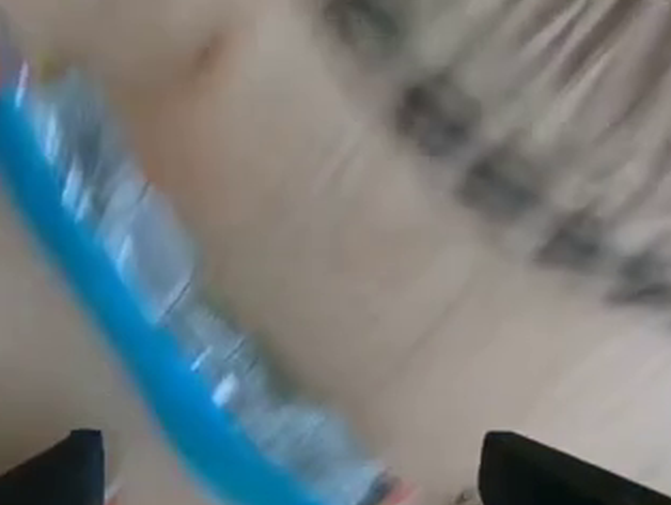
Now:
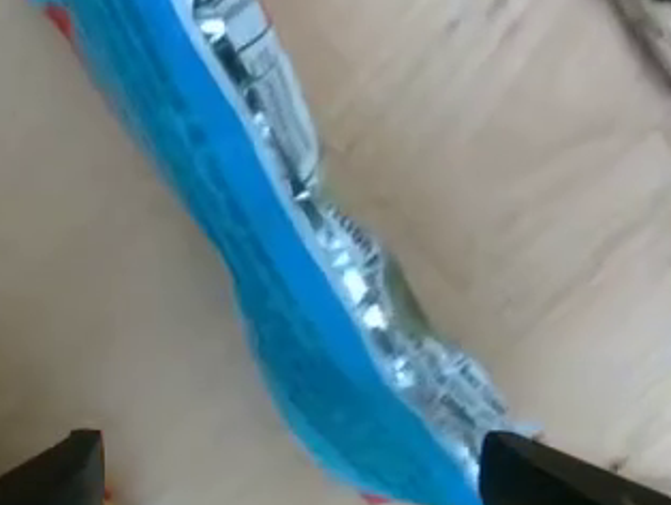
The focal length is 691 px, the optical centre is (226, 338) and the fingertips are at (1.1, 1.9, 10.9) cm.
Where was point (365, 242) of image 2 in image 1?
[237, 330]
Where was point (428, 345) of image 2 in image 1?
[289, 407]
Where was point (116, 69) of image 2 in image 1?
[35, 223]
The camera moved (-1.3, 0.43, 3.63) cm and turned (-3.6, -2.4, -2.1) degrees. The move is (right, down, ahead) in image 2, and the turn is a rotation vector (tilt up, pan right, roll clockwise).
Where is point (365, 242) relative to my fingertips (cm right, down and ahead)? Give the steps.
Same point in image 1: (237, 330)
Lens distortion: small
With the camera's turn undone = (237, 330) rotated by (3.6, 2.4, 2.1) degrees = (267, 287)
Disparity in x = 267 - 365 = -98 px
Pixels from centre = 267 - 226 = 41 px
Depth = (focal length * move right - pixels from centre * move ahead) / disparity = (691 * (-1.3) - 41 * 3.63) / (-98) = (-898.3 - 148.83) / (-98) = -1047.13 / (-98) = 10.7 cm
Right of the camera = (x - centre x) * depth / focal length = (365 - 226) * 10.7 / 691 = 2.2 cm
Down from the camera = (y - centre y) * depth / focal length = (242 - 338) * 10.7 / 691 = -1.5 cm
Offset = (right, down, depth) - fingertips = (2.2, -1.5, 10.7) - (1.1, 1.9, 10.9) = (1.1, -3.4, -0.2) cm
Would the fingertips close on that exact spot? no
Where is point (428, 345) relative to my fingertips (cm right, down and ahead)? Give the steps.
Same point in image 1: (289, 407)
Lens distortion: small
With the camera's turn undone = (289, 407) rotated by (3.6, 2.4, 2.1) degrees = (316, 366)
Disparity in x = 316 - 428 = -112 px
Pixels from centre = 316 - 226 = 90 px
Depth = (focal length * move right - pixels from centre * move ahead) / disparity = (691 * (-1.3) - 90 * 3.63) / (-112) = (-898.3 - 326.7) / (-112) = -1225 / (-112) = 10.9 cm
Right of the camera = (x - centre x) * depth / focal length = (428 - 226) * 10.9 / 691 = 3.2 cm
Down from the camera = (y - centre y) * depth / focal length = (345 - 338) * 10.9 / 691 = 0.1 cm
Offset = (right, down, depth) - fingertips = (3.2, 0.1, 10.9) - (1.1, 1.9, 10.9) = (2.1, -1.8, 0.0) cm
Would the fingertips close on that exact spot? maybe
